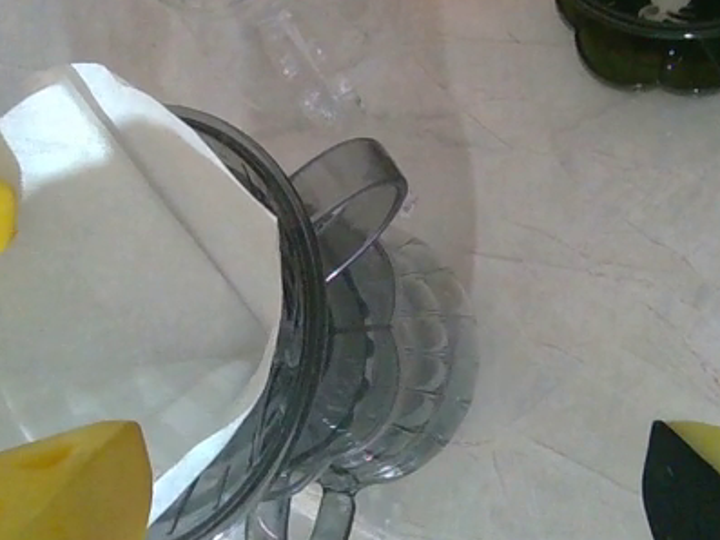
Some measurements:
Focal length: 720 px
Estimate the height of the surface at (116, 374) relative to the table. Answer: Its height is 17.4 cm.
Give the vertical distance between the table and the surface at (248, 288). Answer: Its height is 17.4 cm.
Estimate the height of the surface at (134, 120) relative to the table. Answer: It's 18.4 cm up.
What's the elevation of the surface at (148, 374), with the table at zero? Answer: Its height is 17.4 cm.
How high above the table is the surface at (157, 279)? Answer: Its height is 17.6 cm.
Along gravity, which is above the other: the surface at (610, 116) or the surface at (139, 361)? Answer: It's the surface at (139, 361).
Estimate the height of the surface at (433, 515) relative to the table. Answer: Its height is 0.0 cm.
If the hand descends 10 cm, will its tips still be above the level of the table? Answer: yes
